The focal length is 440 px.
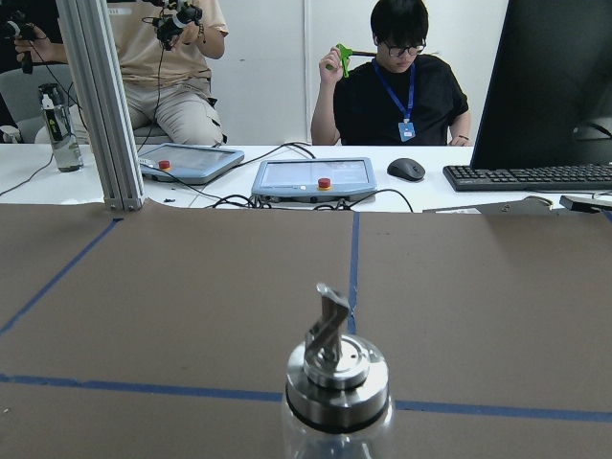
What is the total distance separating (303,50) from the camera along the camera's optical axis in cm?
244.5

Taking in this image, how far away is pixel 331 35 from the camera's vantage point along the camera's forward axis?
2.403m

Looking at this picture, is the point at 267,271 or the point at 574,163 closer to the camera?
the point at 267,271

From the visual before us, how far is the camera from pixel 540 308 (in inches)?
20.30

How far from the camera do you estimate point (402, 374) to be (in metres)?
0.433

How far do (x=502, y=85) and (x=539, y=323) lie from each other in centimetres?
42.5

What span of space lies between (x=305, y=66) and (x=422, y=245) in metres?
2.068

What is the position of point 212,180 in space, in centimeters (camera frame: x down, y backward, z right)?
(-12.9, -116.9, -24.8)

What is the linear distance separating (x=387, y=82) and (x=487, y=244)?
3.802 ft

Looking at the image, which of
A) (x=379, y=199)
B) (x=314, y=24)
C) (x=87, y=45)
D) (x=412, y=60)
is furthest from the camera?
(x=314, y=24)

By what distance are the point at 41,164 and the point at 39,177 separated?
126mm

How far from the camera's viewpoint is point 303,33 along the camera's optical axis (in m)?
2.404

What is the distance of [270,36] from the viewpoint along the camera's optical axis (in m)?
2.418

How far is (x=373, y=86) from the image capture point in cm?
165.3

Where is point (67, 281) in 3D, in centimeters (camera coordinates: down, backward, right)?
(6.9, -59.1, -31.8)

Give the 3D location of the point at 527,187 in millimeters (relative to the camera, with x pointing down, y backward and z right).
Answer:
(-101, -1058, 530)

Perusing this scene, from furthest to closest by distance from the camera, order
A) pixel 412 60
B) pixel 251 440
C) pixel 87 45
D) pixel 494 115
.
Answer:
pixel 412 60
pixel 494 115
pixel 87 45
pixel 251 440

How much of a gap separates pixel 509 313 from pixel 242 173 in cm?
84.4

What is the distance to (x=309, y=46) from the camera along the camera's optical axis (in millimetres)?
2433

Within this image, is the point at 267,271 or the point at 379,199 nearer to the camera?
the point at 267,271

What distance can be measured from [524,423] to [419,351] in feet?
0.371

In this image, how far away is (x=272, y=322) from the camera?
0.506 metres

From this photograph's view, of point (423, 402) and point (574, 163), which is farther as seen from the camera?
point (574, 163)
